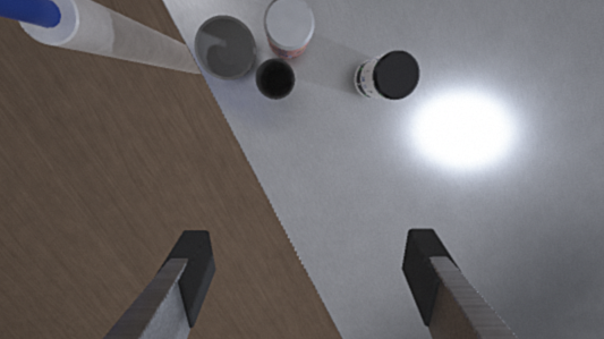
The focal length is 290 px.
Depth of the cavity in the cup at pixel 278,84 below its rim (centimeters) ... 7.2
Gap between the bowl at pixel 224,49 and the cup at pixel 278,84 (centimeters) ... 1.6
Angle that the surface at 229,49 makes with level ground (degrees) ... 0
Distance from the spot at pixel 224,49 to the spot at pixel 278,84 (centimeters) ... 10.4
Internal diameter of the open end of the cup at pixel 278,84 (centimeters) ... 5.2
